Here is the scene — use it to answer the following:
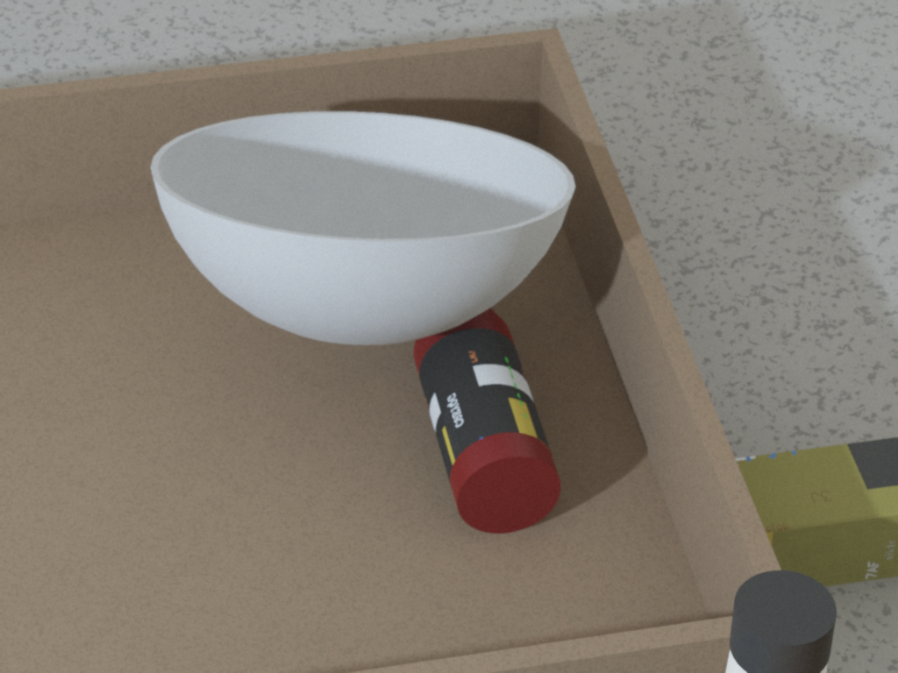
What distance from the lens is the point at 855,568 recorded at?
1073 millimetres

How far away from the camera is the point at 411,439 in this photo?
3.738ft

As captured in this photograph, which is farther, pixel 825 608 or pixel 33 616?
pixel 33 616

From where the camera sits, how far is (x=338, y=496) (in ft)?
3.649

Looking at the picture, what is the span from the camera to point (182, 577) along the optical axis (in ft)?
3.528

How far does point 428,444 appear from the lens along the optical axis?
3.730ft

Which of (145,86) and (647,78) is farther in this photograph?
(647,78)

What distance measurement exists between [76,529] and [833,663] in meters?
0.322

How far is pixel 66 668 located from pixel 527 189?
0.979 feet

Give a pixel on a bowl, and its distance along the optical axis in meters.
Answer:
(360, 199), 1.189 meters

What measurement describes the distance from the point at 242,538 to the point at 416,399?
11.4cm

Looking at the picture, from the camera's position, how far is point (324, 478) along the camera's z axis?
1.120 metres

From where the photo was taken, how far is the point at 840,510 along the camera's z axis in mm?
1057

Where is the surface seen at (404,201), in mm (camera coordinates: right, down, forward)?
(-20, -62, 1188)

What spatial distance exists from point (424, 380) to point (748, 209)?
8.93 inches

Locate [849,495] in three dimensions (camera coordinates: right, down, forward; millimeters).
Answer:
(165, 66, 1064)

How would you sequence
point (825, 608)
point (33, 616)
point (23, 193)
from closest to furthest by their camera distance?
point (825, 608)
point (33, 616)
point (23, 193)

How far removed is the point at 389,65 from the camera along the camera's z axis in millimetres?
1237
